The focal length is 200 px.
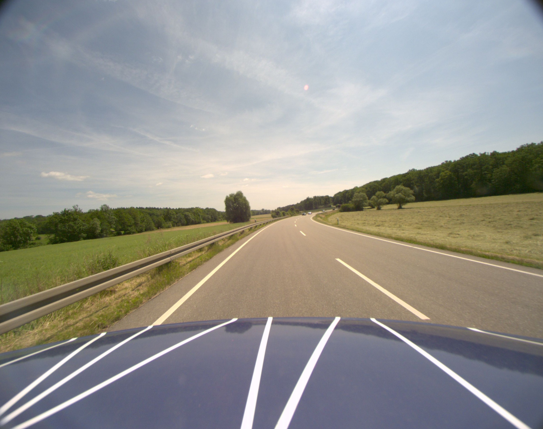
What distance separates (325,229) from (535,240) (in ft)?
43.7

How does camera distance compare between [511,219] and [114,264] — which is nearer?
[114,264]

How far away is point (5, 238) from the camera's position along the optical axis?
6366 centimetres

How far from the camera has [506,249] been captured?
34.7ft

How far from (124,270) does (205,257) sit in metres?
2.76

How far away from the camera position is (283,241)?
1270 cm

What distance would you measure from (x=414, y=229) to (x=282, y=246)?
19.7 m

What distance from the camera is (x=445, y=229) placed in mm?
21038

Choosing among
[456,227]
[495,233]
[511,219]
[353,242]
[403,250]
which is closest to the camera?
[403,250]

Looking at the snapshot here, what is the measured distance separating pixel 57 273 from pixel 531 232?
31666 mm

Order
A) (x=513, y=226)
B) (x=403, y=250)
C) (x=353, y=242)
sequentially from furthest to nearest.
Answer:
(x=513, y=226) → (x=353, y=242) → (x=403, y=250)

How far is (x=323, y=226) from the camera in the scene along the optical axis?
84.7ft

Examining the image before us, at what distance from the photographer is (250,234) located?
17486mm

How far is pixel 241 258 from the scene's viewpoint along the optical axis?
7945mm

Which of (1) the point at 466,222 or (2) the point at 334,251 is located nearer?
(2) the point at 334,251

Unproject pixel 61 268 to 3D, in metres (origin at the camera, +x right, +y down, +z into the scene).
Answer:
(-12.41, 3.22, 11.72)

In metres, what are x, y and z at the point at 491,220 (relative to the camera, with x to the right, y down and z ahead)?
(27.72, 0.74, 25.21)

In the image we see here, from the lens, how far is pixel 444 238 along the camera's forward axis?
15.7 meters

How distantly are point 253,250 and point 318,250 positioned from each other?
3104 mm

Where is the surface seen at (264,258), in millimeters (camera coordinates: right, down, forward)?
(-285, 1742, 7881)

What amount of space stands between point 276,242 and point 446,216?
3846 centimetres

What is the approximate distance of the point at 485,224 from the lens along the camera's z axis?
2066 centimetres

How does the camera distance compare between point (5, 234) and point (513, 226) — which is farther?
point (5, 234)
